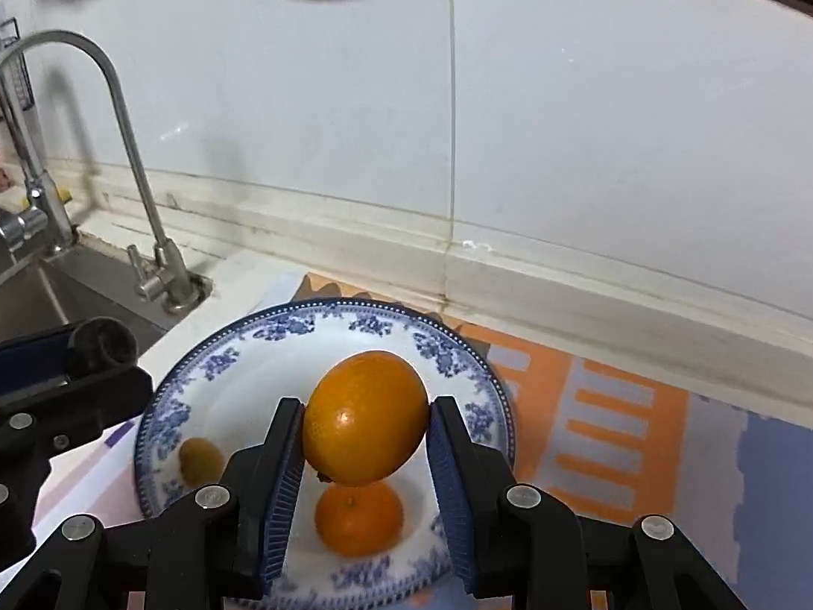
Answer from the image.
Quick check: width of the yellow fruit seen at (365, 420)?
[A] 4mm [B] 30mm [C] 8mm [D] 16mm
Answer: [B]
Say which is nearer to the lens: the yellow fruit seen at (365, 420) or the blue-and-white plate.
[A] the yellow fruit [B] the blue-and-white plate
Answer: [A]
